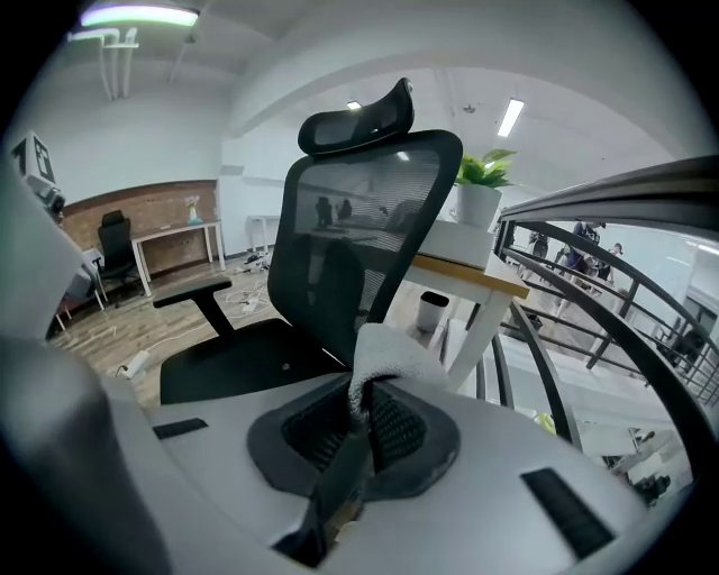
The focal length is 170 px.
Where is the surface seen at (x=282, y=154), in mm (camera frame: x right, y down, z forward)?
(-1556, -2705, 2664)

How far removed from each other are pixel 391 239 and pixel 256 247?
3.586 m

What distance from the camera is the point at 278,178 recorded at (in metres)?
2.831

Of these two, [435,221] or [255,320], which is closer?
[435,221]

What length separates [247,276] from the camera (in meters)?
1.975

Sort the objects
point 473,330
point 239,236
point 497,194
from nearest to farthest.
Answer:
point 497,194 < point 473,330 < point 239,236

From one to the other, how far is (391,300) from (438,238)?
0.622 ft

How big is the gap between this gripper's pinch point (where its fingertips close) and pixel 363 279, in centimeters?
22.4

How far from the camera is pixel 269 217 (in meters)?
2.694

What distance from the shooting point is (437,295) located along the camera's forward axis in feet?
4.295

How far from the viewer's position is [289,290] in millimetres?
468

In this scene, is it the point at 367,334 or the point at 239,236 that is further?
the point at 239,236

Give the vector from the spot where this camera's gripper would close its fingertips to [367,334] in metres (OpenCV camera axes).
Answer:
(0.012, -0.020, 0.020)

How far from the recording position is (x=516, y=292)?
0.906 feet

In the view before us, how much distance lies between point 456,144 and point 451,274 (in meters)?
0.249

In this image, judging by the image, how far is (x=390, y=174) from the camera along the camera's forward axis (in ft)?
0.923

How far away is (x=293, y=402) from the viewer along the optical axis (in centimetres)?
6.4

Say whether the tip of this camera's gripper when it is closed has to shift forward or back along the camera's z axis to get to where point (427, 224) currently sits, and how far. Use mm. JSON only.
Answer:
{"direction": "forward", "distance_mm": 139}

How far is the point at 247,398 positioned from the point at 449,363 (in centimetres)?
110.7

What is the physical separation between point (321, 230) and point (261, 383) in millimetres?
404

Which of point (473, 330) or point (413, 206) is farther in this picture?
point (473, 330)

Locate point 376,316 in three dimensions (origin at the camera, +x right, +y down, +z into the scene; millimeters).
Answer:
(29, 46, 301)

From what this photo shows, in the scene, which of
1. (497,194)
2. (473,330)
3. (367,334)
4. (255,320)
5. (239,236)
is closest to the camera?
(367,334)

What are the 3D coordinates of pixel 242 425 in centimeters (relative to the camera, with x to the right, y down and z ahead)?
(-4.2, 4.7, 4.3)

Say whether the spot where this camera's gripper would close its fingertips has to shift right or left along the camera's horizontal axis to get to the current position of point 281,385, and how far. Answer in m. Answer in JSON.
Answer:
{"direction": "left", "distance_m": 0.188}

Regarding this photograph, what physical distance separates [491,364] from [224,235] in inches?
147.39

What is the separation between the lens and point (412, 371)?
3.91 inches
